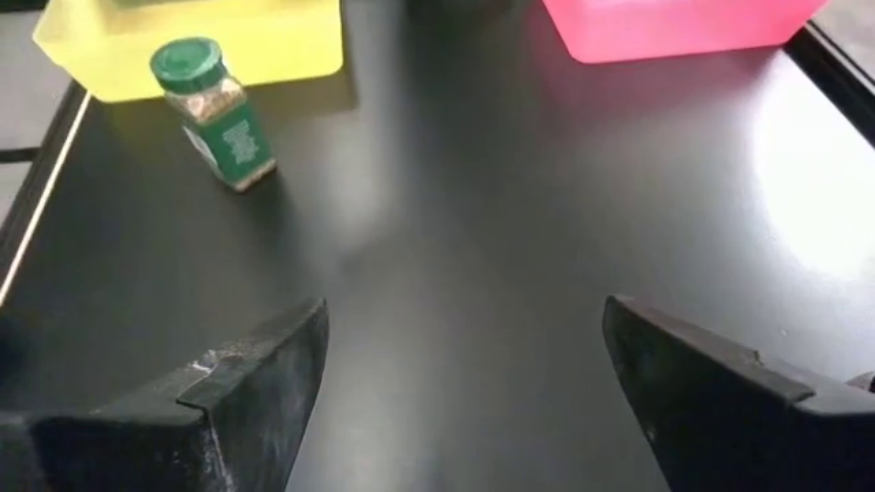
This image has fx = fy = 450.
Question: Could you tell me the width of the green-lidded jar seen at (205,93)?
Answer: roughly 4.9 cm

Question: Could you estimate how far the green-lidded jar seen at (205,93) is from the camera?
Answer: The green-lidded jar seen at (205,93) sits about 29.1 cm away.

